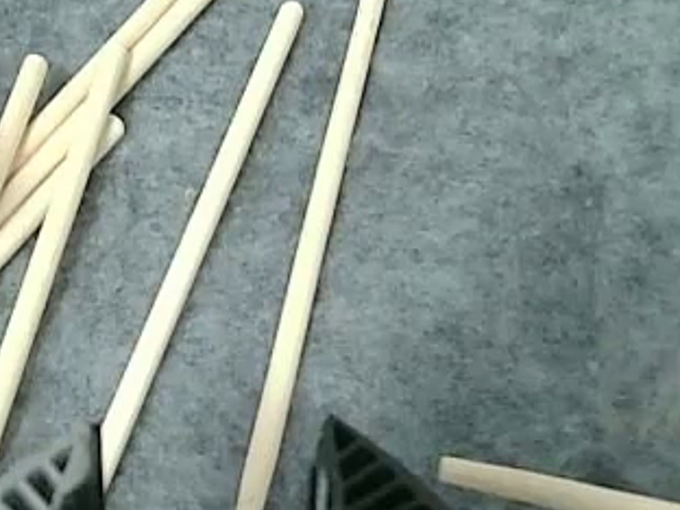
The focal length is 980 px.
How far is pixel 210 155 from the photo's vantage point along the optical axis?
214 millimetres

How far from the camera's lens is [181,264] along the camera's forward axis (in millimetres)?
198

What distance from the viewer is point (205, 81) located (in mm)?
223

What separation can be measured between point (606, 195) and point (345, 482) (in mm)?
117

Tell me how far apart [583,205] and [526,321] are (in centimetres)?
2.9

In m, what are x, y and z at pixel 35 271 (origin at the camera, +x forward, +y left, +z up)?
(0.193, 0.061, -0.003)

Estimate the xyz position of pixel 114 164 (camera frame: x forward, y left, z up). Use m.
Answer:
(0.212, 0.049, 0.020)

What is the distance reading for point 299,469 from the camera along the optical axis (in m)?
0.182

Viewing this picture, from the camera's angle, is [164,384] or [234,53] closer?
[164,384]

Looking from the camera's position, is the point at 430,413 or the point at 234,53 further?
the point at 234,53

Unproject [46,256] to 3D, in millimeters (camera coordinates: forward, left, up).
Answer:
(194, 59, 0)

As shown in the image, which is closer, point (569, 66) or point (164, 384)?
point (164, 384)

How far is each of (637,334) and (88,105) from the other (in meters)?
0.121

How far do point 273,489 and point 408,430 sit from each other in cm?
2.8

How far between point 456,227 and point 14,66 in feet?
0.351

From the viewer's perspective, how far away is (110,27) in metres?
0.230

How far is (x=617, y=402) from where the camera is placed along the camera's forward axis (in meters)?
0.191

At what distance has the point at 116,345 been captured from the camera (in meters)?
0.193

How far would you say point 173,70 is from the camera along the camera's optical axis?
8.83 inches

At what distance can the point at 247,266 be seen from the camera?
0.202m

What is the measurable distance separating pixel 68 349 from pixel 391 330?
0.211 ft
